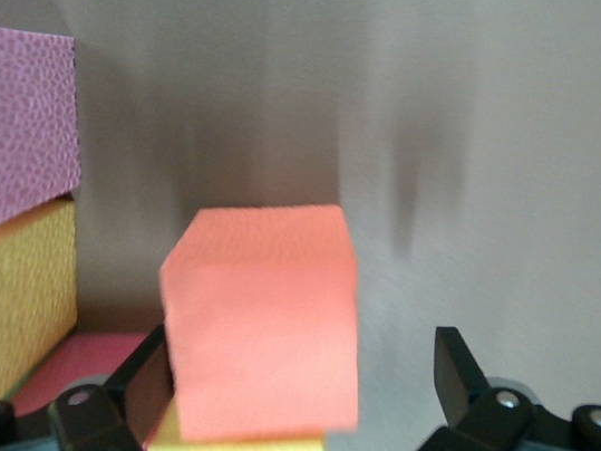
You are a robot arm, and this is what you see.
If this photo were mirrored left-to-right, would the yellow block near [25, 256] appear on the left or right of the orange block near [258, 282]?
right

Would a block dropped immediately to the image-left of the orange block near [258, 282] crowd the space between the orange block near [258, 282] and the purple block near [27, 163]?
yes

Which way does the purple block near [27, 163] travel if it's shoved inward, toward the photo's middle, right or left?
right

